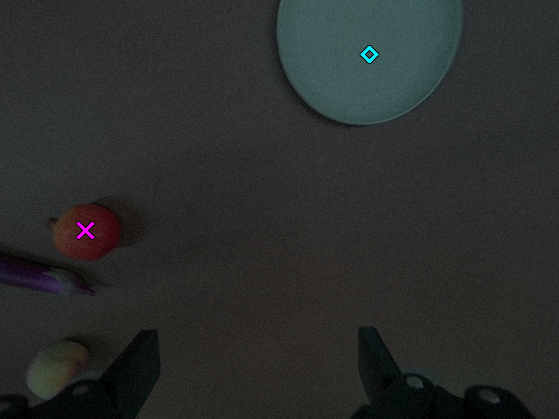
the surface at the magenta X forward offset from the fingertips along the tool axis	267mm
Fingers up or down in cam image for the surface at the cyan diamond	up
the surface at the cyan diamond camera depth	434mm
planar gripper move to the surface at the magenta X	left by 236mm / up by 4mm
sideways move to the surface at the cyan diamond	right by 127mm
